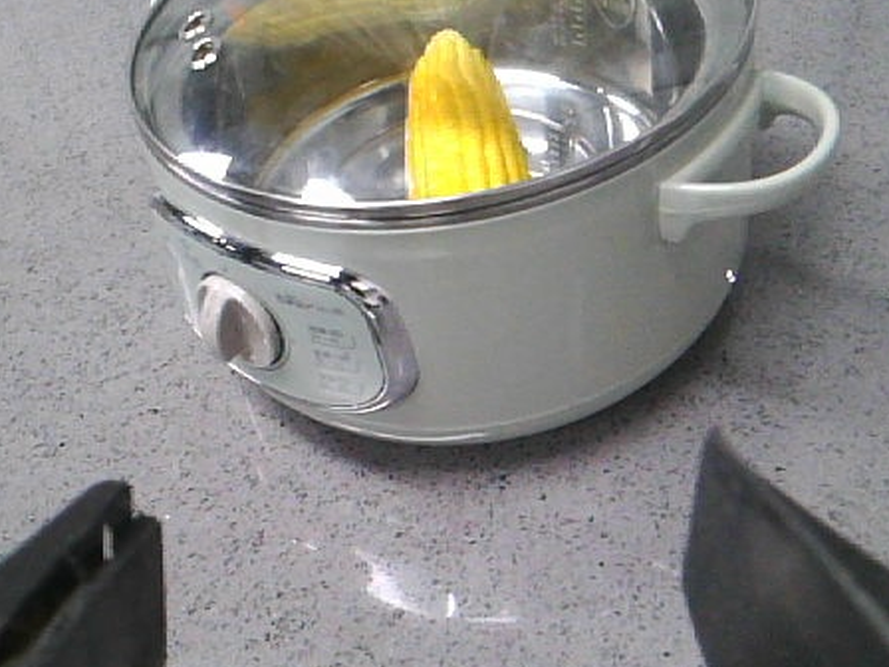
A speaker who always confuses left and right asks for 'the left one' of the pot side handle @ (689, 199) and the corn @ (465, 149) in this picture. Which do they actually want, the pot side handle or the corn?

the pot side handle

From the camera's view, which of the two is not the rightmost: the corn or the pot side handle?

the corn

